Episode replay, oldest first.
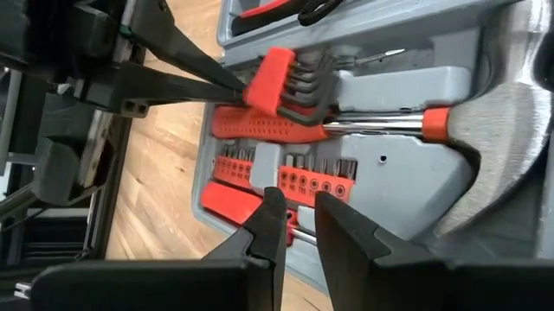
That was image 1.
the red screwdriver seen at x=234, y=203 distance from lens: 7 inches
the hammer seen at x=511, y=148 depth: 3 inches
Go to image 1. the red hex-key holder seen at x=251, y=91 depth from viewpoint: 6 inches
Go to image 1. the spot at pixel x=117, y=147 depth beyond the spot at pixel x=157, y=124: 3 inches
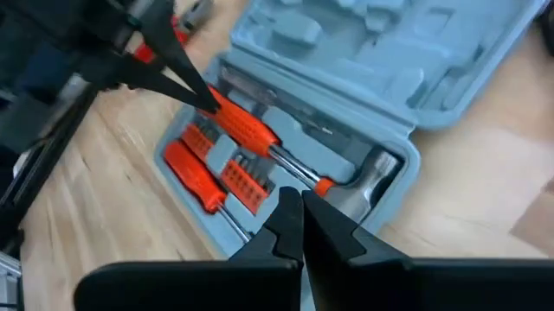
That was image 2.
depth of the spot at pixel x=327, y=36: 8 inches
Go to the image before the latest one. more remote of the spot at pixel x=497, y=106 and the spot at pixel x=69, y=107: the spot at pixel x=69, y=107
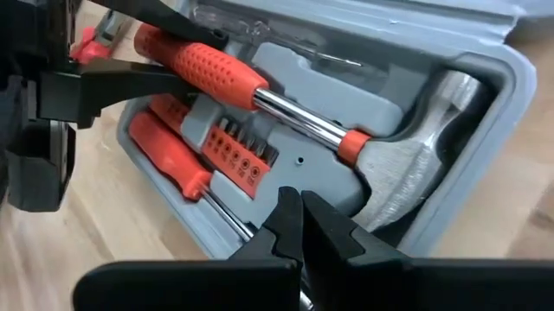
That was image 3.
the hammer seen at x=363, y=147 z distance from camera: 4 inches
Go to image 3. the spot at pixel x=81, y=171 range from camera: 9 inches
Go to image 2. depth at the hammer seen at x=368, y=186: 6 inches
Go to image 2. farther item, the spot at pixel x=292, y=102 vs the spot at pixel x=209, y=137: the spot at pixel x=209, y=137
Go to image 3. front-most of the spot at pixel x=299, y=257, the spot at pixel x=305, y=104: the spot at pixel x=299, y=257
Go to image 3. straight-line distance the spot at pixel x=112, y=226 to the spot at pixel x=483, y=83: 8 inches
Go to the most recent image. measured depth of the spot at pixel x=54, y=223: 9 inches
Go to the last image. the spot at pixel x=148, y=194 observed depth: 7 inches
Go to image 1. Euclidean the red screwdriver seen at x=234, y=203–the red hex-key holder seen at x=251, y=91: 3 inches
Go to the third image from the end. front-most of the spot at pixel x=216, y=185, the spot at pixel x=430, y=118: the spot at pixel x=430, y=118
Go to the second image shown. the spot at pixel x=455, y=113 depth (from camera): 6 inches
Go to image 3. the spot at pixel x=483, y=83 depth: 4 inches
